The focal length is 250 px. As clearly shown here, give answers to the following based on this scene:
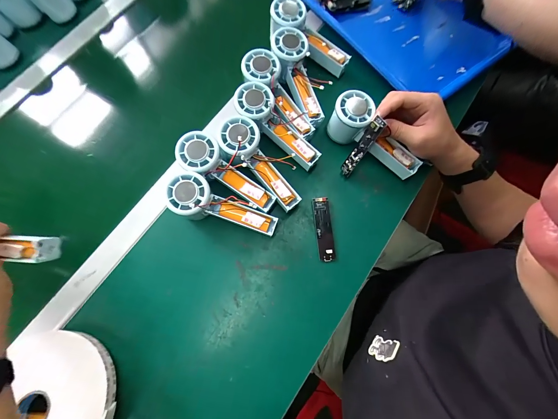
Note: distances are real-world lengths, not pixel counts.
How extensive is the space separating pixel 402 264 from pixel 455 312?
0.922 ft

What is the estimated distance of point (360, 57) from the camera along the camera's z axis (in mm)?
407

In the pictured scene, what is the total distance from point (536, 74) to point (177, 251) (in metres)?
0.786

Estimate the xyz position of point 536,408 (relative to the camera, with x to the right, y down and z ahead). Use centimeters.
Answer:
(13.1, 10.1, 12.5)

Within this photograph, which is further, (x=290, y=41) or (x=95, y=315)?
(x=290, y=41)

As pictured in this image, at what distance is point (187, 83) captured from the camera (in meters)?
0.962

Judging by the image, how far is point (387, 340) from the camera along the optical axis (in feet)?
0.768

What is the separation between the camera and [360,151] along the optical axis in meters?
0.348

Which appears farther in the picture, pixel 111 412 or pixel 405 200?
pixel 405 200

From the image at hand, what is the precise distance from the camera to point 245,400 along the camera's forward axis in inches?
12.03

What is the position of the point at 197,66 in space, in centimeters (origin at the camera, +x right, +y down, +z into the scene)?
(-30.3, -53.1, 91.4)

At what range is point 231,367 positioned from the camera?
317mm

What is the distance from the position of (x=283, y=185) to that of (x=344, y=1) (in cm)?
40.0

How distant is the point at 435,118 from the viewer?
31.8 centimetres

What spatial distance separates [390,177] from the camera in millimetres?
385

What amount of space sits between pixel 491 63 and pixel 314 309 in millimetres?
493

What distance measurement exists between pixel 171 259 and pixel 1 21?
1.827ft

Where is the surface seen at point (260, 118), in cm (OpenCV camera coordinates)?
(-2.7, -12.9, 34.8)

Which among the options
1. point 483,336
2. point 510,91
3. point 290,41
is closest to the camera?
point 483,336

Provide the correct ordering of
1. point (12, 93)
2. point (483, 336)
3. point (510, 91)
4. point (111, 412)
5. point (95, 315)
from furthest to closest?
1. point (510, 91)
2. point (12, 93)
3. point (95, 315)
4. point (111, 412)
5. point (483, 336)

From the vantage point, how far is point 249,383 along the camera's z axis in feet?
1.020

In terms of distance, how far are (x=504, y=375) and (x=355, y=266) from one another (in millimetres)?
203
